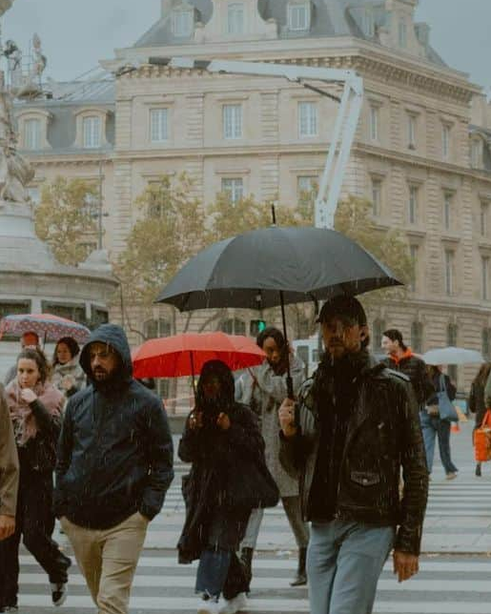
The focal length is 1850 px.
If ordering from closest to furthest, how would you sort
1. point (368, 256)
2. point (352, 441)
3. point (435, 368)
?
point (352, 441) → point (368, 256) → point (435, 368)

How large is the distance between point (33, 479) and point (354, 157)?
66.4 meters

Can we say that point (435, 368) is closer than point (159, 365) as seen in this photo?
No

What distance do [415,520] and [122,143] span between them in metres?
72.0

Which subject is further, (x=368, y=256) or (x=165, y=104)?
(x=165, y=104)

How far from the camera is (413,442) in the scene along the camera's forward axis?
7.58m

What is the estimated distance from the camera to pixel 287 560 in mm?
15533

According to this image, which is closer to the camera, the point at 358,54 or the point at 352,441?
the point at 352,441

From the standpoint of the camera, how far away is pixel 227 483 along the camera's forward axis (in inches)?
448

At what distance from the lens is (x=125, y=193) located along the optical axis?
78070mm

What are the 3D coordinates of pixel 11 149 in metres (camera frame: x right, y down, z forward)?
(-4.29, -2.89, 33.81)

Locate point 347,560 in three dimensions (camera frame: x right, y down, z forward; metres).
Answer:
(0.41, 1.01, 7.53)

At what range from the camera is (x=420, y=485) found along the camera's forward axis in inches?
297

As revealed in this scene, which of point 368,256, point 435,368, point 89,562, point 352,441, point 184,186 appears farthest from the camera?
point 184,186

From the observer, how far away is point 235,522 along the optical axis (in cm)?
1150

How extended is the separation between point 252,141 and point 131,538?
227 ft

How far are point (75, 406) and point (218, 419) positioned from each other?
8.45ft

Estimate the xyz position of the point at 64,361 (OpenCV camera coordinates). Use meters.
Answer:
(-1.28, 0.39, 13.06)

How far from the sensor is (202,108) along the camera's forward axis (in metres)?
78.0

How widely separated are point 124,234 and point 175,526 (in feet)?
194

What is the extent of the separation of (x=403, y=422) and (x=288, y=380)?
2.24 meters

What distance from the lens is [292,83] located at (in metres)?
76.5

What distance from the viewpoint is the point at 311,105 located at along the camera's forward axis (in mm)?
77651
